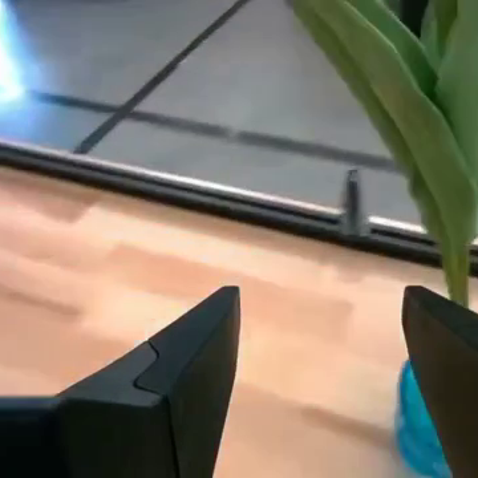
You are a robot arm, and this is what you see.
Q1. What up/down adjustment of the end effector, in its own frame, centers it on the blue vase?
A1. down: 15.0 centimetres

Q2. Please estimate how far the blue vase lies ahead of the gripper tips along its pointing axis.
A2. 10.0 centimetres

Q3. What's the lateral misalignment of the blue vase relative to the jaws?
A3. right: 6.5 centimetres

